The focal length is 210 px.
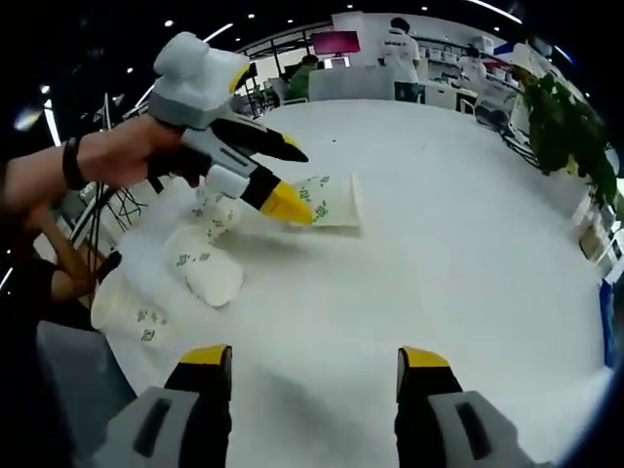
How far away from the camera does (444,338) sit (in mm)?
143

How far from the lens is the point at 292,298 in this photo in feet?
0.660

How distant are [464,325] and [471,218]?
15.6 centimetres

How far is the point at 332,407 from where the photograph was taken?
129 millimetres

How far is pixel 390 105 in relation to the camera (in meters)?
0.640

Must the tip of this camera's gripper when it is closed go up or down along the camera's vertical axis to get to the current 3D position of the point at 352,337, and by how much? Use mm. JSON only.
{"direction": "down", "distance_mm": 22}

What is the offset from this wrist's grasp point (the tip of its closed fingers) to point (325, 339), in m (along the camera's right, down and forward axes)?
(-0.001, 0.024, 0.041)

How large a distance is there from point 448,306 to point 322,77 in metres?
1.111

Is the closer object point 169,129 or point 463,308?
point 169,129

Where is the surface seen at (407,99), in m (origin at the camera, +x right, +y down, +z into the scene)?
(1.054, -1.682, 1.662)

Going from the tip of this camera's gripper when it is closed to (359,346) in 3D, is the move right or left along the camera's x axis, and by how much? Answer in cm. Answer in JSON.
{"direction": "right", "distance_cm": 2.8}

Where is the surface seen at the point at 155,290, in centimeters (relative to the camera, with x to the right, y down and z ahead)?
(-24.4, 6.3, 24.5)

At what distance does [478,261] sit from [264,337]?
0.246 metres

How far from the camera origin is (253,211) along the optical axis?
0.309 meters

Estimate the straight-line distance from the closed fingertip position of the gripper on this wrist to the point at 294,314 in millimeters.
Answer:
68

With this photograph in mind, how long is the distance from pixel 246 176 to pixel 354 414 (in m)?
0.209

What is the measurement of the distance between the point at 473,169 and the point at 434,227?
227 mm

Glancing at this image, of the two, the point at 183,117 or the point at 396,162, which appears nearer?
the point at 183,117

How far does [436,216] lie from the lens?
233mm

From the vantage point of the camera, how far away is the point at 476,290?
0.161 m

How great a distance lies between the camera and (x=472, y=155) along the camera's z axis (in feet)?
1.073

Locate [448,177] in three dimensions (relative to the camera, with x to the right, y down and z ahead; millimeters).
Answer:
(235, -124, 282)

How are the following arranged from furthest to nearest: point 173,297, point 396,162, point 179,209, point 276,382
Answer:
point 179,209
point 396,162
point 173,297
point 276,382

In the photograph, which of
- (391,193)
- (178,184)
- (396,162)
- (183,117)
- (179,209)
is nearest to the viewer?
(183,117)

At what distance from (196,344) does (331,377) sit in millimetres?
148

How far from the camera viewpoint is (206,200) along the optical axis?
0.247 meters
